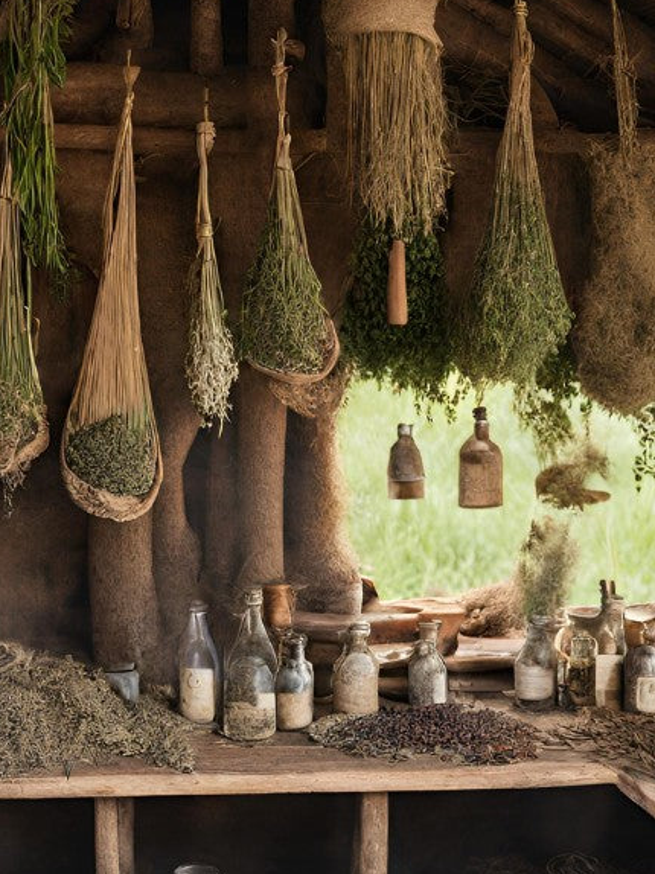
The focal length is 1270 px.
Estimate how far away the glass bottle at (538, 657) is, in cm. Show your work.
Edges: (535, 615), (535, 709)
Actual size ≈ 30.8 cm
Size in the image = 709 - 615 = 94 px
Distance from the camera = focal length × actual size / size in the image = 1270 × 30.8 / 94 = 416.1 cm
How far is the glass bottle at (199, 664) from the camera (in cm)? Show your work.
Edges: (199, 601), (199, 726)
Actual size ≈ 39.7 cm
Size in the image = 726 - 601 = 125 px
Distance from the camera = focal length × actual size / size in the image = 1270 × 39.7 / 125 = 403.4 cm
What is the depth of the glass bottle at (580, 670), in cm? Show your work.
Edges: (581, 630), (578, 708)
Actual size ≈ 25.7 cm
Size in the image = √((581 - 578)² + (708 - 630)²) = 78 px
Distance from the camera = focal length × actual size / size in the image = 1270 × 25.7 / 78 = 418.4 cm
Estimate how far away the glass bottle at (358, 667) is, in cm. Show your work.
Edges: (357, 620), (357, 716)
Actual size ≈ 30.5 cm
Size in the image = 716 - 620 = 96 px
Distance from the camera = focal length × actual size / size in the image = 1270 × 30.5 / 96 = 403.5 cm
